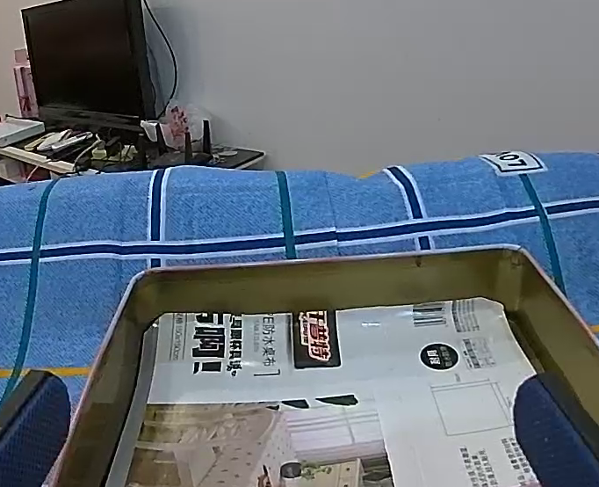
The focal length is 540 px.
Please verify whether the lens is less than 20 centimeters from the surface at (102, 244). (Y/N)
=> N
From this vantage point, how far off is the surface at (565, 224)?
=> ~30 centimeters
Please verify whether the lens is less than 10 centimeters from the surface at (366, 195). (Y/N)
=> N
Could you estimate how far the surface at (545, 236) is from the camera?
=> ~30 centimeters
